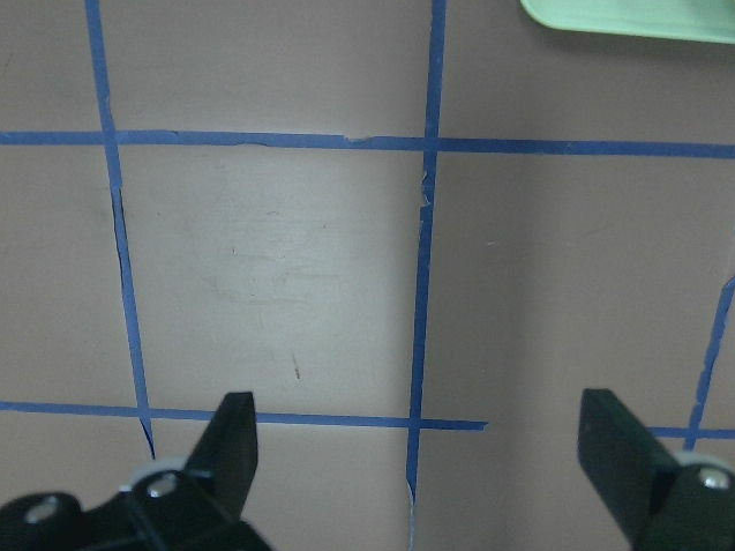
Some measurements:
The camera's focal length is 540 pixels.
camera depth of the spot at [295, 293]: 0.44 m
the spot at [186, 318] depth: 0.45 m
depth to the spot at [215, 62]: 0.38 m
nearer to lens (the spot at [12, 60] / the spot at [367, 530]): The spot at [12, 60]
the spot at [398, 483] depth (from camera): 0.49 m
